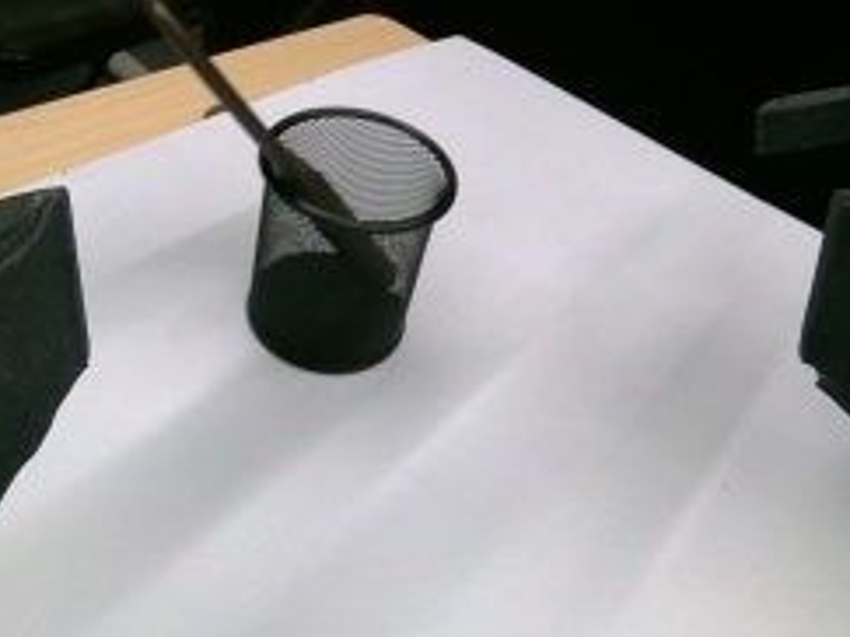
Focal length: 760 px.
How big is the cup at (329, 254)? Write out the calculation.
Physical span ≈ 12.8 cm
Edge pixels: (289, 362), (381, 117)
Span in the image = √((381 - 289)² + (362 - 117)²) = 262 px
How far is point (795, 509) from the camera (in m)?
0.37
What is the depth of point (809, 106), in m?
0.32
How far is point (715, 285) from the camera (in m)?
0.49
